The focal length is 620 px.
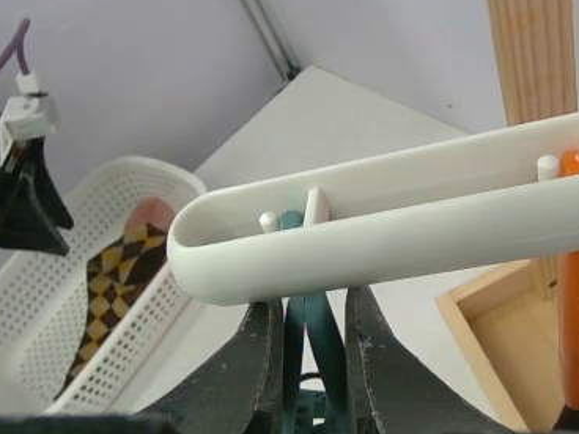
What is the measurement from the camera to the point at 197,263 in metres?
0.121

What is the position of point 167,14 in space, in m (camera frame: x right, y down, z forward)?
(-0.167, -0.279, 0.864)

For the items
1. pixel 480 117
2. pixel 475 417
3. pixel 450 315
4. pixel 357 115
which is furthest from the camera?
pixel 357 115

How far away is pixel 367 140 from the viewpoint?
82.4 cm

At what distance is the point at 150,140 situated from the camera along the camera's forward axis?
939mm

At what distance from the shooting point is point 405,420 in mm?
74

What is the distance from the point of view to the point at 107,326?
780 mm

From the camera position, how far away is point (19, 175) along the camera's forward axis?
0.630 metres

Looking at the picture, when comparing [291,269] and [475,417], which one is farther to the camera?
[291,269]

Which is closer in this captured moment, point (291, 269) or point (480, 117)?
point (291, 269)

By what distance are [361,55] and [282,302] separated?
0.742 meters

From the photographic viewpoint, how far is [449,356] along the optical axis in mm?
600

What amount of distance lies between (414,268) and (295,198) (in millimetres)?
30

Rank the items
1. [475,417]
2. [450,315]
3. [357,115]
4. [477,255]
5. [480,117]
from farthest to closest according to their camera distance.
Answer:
[357,115], [480,117], [450,315], [477,255], [475,417]

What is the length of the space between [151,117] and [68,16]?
18.5 centimetres

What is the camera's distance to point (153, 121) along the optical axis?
929 millimetres

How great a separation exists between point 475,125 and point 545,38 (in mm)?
385

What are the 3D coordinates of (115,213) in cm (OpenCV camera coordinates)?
(-24.7, -0.6, 90.2)

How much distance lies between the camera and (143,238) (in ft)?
2.688

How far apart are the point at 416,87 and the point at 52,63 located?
1.523 feet

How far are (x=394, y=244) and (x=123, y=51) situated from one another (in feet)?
2.664

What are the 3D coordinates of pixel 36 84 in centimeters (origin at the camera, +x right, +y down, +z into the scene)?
(-25.1, -13.3, 63.4)

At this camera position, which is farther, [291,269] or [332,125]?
[332,125]
